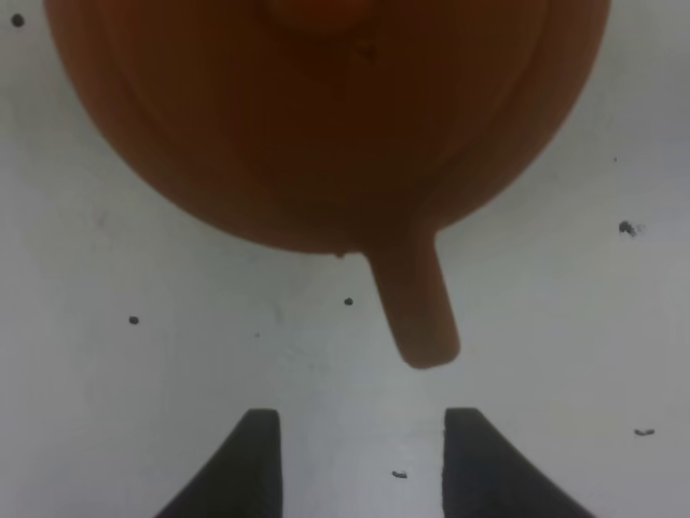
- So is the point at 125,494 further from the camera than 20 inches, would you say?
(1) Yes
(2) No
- 2
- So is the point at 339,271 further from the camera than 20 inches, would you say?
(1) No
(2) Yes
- 1
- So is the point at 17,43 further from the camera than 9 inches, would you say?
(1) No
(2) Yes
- 1
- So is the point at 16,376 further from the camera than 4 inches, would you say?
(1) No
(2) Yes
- 2
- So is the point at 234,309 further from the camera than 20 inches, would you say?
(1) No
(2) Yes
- 1
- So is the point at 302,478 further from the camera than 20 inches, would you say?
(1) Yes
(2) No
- 2
